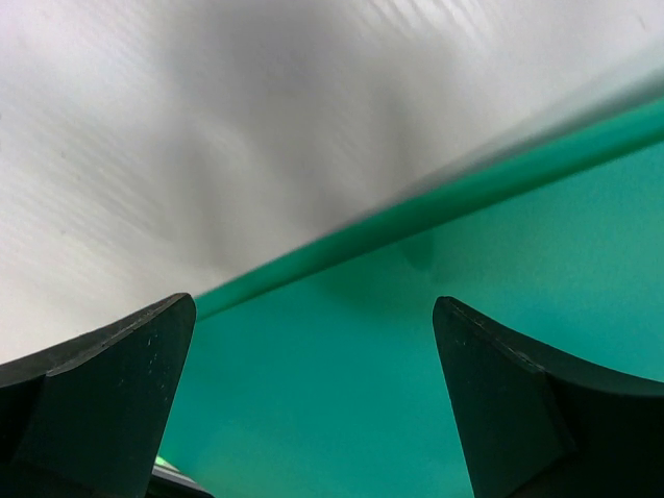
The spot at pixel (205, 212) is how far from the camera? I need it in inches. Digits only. 5.9
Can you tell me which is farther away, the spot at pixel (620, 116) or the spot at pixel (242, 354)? spot at pixel (242, 354)
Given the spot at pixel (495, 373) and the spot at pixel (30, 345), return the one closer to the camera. spot at pixel (495, 373)
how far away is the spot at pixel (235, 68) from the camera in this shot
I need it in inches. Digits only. 4.7
